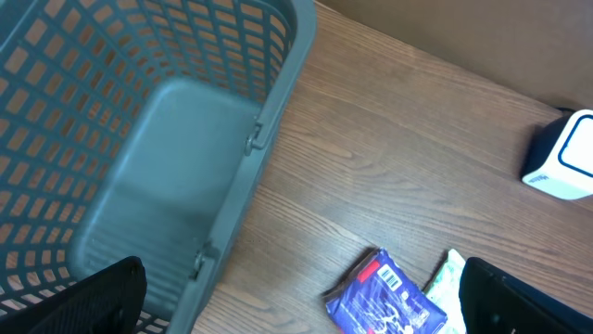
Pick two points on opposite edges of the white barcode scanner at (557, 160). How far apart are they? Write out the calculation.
True span: about 12.9 cm
Edge pixels: (557, 120), (557, 197)
Span in the image = 197 - 120 = 77 px
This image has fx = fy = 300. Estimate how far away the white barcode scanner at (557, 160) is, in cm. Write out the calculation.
Distance = focal length * true span / span in the image = 300 * 12.9 / 77 = 50.3 cm
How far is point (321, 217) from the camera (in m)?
0.51
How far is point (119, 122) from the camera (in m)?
0.47
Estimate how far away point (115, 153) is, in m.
0.49
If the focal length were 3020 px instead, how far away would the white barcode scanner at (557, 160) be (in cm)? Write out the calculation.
Distance = focal length * true span / span in the image = 3020 * 12.9 / 77 = 505.9 cm
